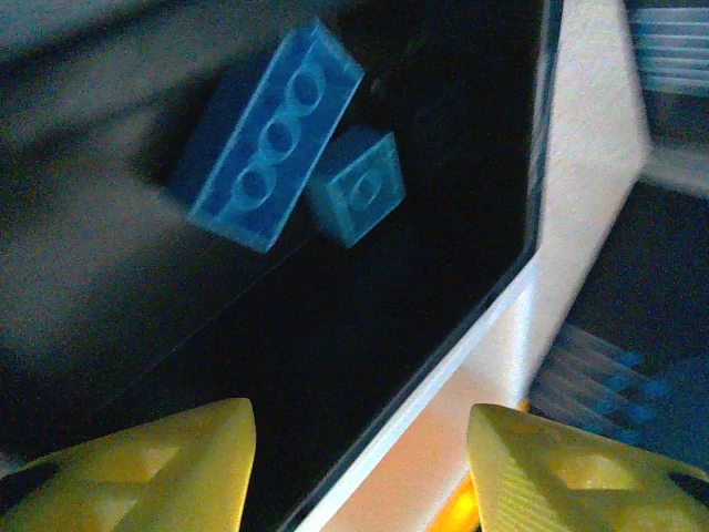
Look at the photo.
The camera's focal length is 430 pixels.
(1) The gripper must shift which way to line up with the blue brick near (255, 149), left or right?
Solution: left
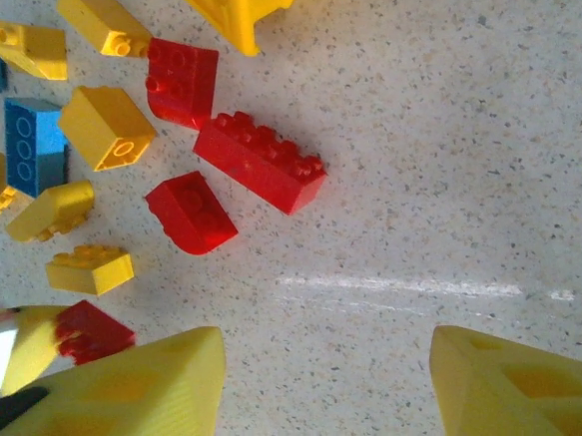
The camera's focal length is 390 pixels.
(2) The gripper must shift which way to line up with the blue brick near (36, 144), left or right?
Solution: left
